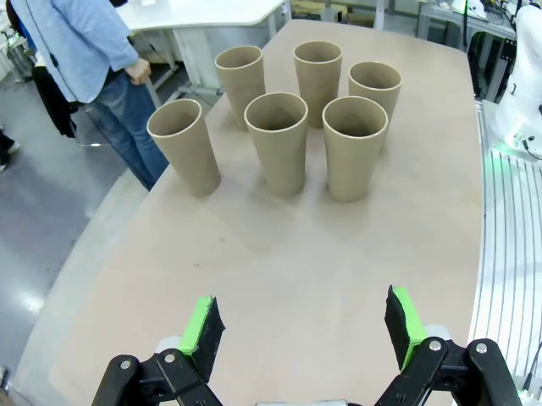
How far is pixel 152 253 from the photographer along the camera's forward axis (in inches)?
19.14

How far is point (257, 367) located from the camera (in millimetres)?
371

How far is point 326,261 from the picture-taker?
1.461ft

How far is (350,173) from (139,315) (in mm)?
384

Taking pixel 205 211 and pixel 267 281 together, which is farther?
pixel 205 211

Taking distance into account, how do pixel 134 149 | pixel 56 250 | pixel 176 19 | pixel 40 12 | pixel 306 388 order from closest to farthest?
pixel 306 388, pixel 40 12, pixel 176 19, pixel 134 149, pixel 56 250

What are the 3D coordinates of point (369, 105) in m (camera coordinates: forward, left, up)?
(0.401, -0.137, 0.146)

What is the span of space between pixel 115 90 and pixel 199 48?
1.179 m

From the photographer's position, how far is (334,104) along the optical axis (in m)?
0.406

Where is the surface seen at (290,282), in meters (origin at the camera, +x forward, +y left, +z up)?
(0.433, -0.026, -0.106)

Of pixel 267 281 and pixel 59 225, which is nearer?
pixel 267 281

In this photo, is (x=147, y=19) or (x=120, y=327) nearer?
(x=120, y=327)

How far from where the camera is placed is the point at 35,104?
2790mm

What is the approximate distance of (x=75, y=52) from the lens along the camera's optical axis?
0.800 meters

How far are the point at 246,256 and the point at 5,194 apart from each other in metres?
2.750

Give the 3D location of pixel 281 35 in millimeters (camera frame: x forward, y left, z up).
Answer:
(861, -30, 548)

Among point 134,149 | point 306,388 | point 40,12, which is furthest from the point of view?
point 134,149

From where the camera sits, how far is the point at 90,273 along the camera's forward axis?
146.7 cm

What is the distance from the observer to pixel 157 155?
134.7 centimetres

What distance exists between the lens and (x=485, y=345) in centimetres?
7.7

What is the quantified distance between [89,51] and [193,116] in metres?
0.743

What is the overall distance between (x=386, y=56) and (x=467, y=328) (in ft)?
2.332

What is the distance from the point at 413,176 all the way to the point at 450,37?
2177mm
